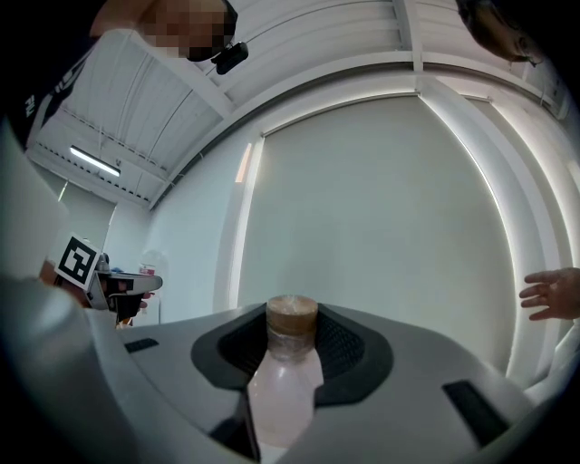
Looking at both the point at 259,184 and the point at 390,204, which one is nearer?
the point at 390,204

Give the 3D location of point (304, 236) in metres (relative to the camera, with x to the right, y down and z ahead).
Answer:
(0.069, 0.014, 0.702)

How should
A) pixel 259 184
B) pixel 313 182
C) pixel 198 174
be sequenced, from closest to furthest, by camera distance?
pixel 313 182 → pixel 259 184 → pixel 198 174

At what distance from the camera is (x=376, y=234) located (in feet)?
1.785

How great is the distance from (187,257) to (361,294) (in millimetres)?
1216

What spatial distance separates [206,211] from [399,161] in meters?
1.349

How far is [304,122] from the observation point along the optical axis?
1.046m

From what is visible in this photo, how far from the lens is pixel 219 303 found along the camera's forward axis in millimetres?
678

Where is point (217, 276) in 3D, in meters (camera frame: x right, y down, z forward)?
(-0.416, 0.247, 0.702)

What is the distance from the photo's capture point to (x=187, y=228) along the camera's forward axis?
1105 millimetres

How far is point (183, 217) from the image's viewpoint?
1258mm

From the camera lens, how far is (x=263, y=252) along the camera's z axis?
789mm

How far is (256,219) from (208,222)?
36.3 cm

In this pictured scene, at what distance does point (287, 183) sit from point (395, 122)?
0.883 meters

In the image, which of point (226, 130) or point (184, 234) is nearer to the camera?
point (184, 234)

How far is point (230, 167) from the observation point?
103.7cm

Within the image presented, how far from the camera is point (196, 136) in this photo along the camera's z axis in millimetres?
1436
